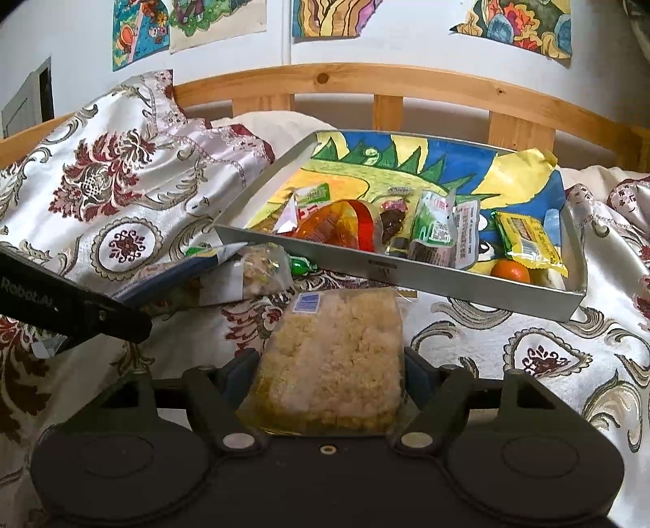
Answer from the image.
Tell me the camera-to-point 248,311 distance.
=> roughly 22.0 cm
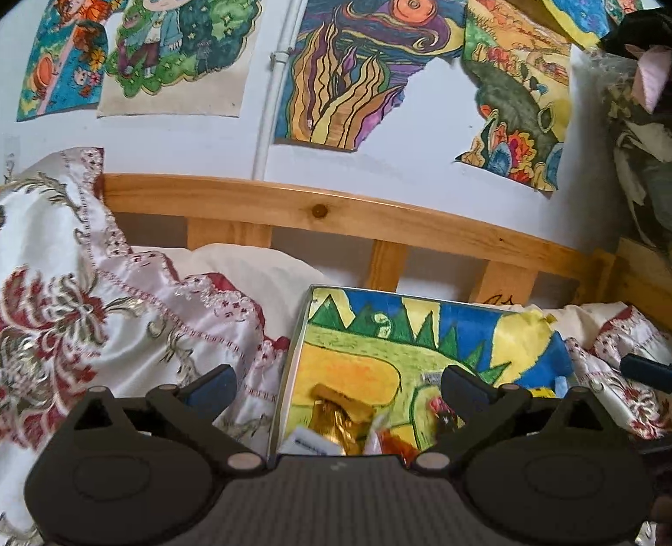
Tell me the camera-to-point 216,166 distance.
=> roughly 43.8 cm
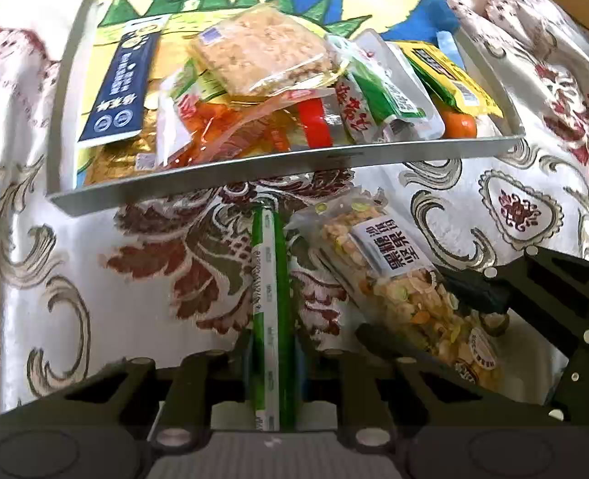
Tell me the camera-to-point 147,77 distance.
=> roughly 20.1 cm
